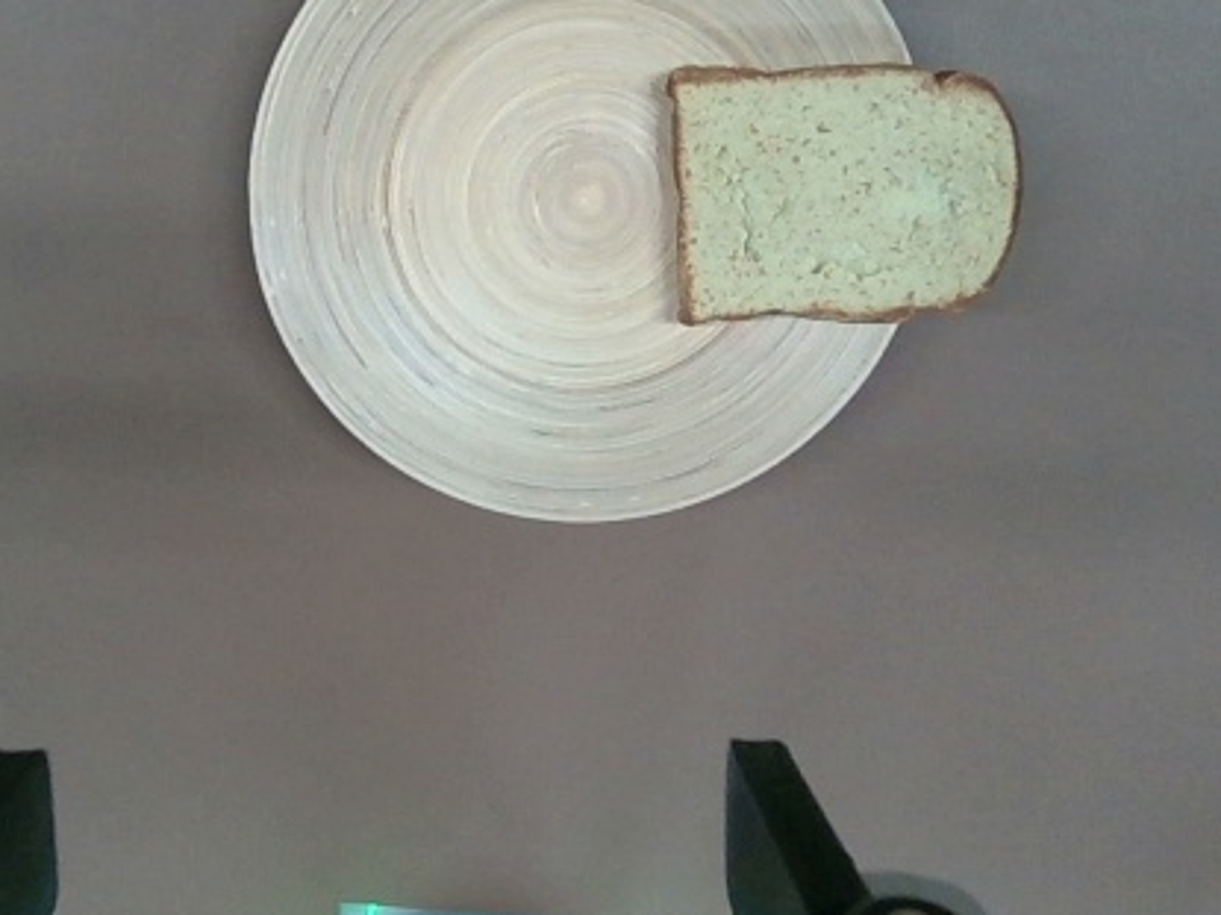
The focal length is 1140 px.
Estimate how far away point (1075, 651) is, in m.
0.602
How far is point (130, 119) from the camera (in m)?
0.546
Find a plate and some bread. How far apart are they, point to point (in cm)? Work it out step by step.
Plate: at (463, 175), depth ≈ 53.6 cm
Bread: at (854, 189), depth ≈ 48.9 cm
Gap in the image plane ≈ 16.9 cm
Depth gap = 53.6 - 48.9 = 4.7 cm
Straight-line distance = sqrt(gap in the image plane^2 + depth gap^2) = sqrt(16.9^2 + 4.7^2) = 17.5 cm
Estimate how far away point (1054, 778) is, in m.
0.623
